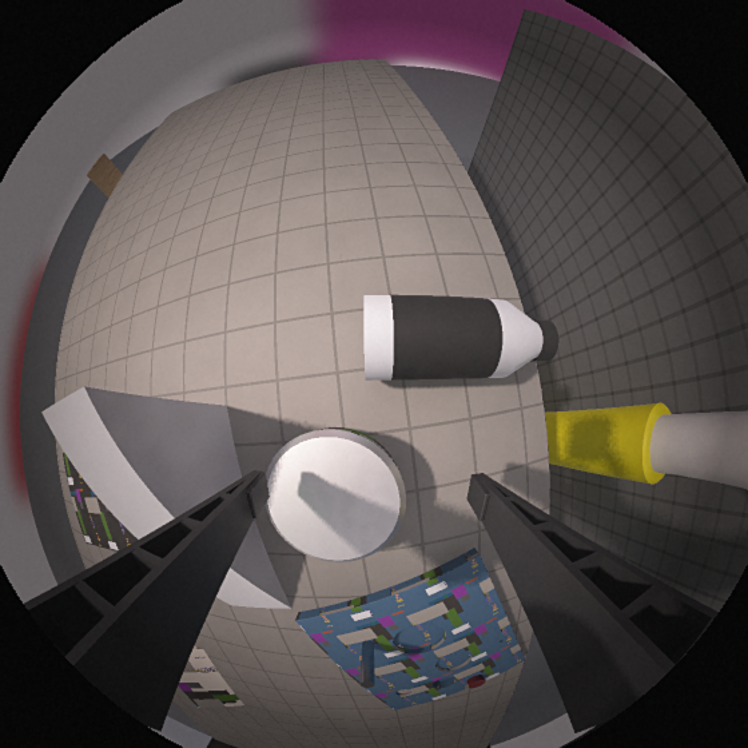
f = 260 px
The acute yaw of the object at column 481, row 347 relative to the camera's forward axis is 86°.
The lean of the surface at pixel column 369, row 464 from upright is 90°.
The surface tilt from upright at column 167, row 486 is 0°.
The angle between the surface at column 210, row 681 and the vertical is 60°.
